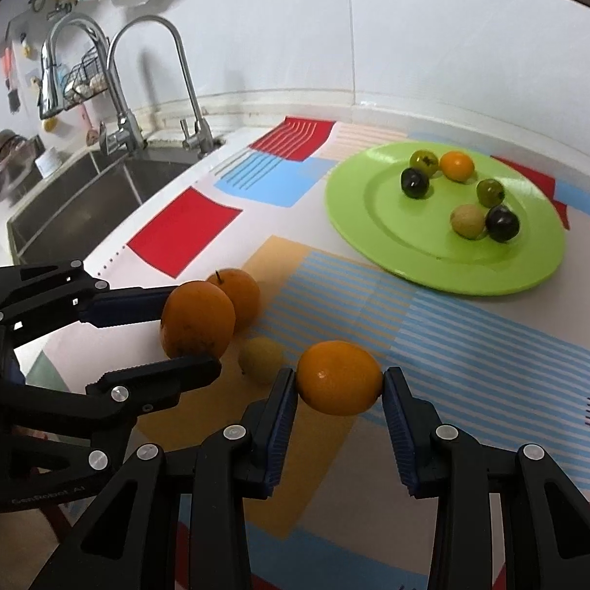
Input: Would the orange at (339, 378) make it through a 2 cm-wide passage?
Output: no
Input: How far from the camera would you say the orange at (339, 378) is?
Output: 10.8 cm
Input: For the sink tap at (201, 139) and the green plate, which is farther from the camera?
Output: the sink tap
